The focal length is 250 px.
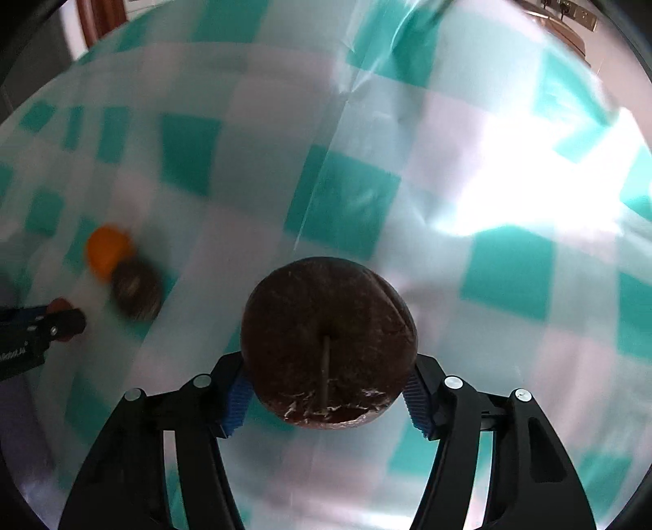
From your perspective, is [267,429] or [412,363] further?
[267,429]

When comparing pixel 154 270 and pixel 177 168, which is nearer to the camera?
pixel 154 270

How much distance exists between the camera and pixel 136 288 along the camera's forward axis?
116mm

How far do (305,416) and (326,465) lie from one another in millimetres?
67

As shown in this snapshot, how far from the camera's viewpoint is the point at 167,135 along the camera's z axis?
132 mm

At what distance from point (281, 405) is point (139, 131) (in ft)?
0.698

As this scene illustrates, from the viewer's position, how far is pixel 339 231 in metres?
0.136

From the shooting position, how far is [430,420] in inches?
2.51

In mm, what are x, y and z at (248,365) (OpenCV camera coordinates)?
(-26, 31, 77)

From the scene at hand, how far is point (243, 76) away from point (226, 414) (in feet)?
0.545

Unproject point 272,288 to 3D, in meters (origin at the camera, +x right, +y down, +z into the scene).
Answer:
(-0.019, 0.006, 0.084)

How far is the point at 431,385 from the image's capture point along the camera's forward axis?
0.074 meters

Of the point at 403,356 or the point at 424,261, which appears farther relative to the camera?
the point at 424,261

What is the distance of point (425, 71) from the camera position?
9.8 centimetres

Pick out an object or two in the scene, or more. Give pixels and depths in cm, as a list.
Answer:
- big round dark-brown fruit (328, 342): 7.6 cm

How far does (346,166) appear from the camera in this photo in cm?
12.9

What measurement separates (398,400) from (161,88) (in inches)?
10.10

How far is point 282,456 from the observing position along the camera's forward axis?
0.105 meters
